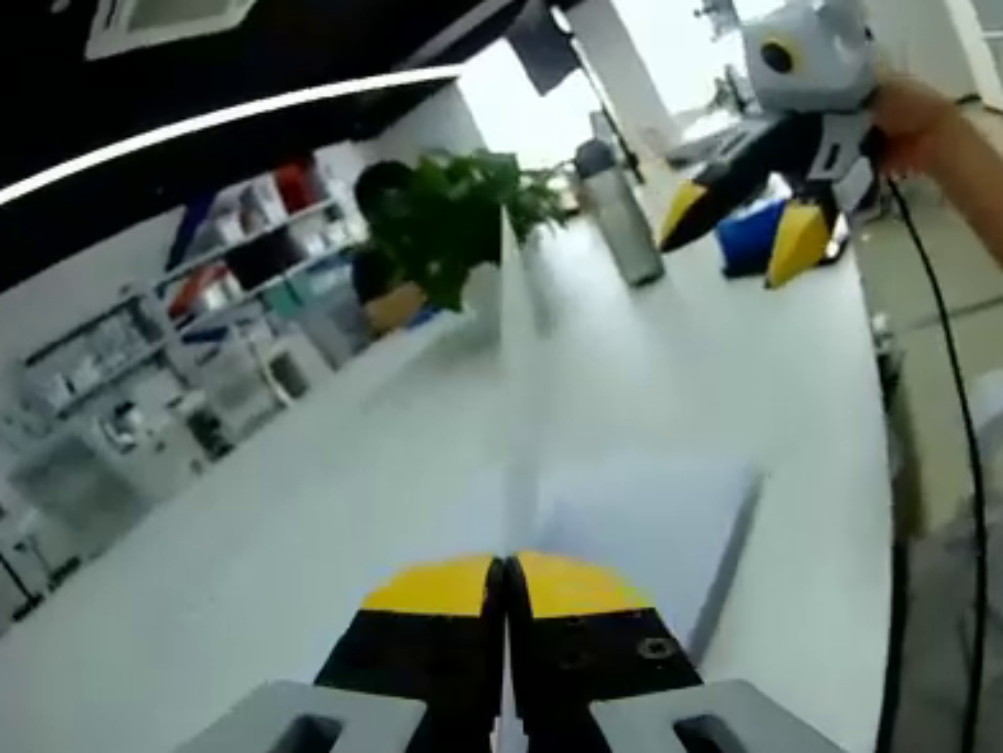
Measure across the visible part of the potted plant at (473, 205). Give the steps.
Physical size ≈ 26.0 cm
Endpoints: (398, 272), (519, 166)
Apparent size = √((519 − 398)² + (272 − 166)²) = 161 px
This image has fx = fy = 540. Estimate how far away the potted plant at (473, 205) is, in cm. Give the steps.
Depth = focal length × physical size / apparent size = 540 × 26.0 / 161 = 87.2 cm
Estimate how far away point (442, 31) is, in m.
5.130
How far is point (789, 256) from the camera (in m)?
0.241
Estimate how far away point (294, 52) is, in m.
3.909
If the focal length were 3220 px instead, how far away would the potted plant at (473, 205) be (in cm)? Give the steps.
Depth = focal length × physical size / apparent size = 3220 × 26.0 / 161 = 520.0 cm
